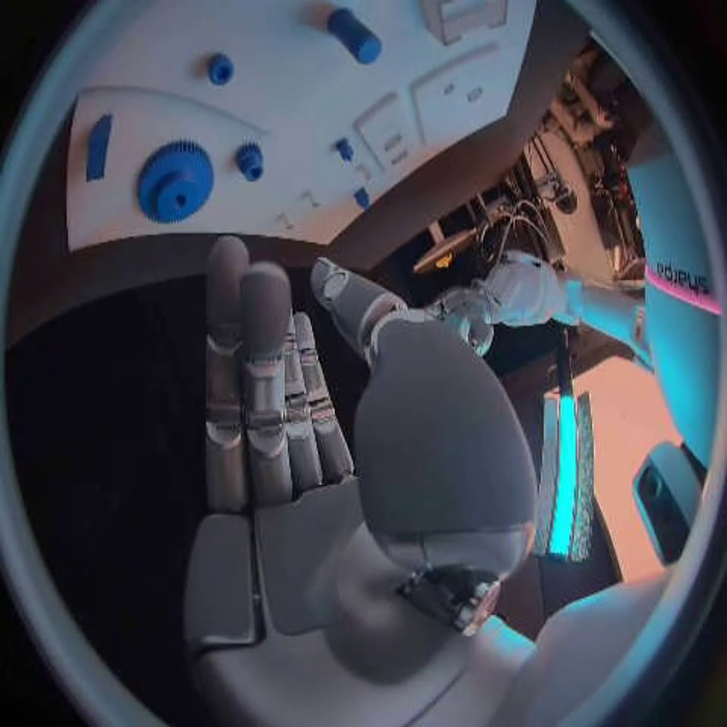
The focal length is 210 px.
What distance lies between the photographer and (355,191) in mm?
267

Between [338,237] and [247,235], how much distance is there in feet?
0.71

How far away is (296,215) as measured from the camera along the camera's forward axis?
24.9 cm

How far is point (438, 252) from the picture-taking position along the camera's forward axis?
1430 mm

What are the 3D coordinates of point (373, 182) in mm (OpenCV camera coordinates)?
(23, -223, 267)

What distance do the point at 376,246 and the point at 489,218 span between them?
1022 millimetres

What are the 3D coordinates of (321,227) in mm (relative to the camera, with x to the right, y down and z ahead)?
(-62, -186, 317)

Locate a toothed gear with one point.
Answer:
[174,180]

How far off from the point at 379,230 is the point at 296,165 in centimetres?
34.4

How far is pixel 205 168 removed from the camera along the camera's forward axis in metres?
0.10

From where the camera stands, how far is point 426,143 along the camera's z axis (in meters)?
0.21

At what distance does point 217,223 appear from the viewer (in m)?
0.17

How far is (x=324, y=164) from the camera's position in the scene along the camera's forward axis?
18.8 cm

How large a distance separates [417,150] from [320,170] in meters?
0.15

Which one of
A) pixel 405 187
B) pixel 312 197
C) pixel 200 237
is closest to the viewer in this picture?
pixel 200 237

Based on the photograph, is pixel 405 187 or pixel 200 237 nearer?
pixel 200 237

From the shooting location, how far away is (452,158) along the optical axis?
0.911 feet
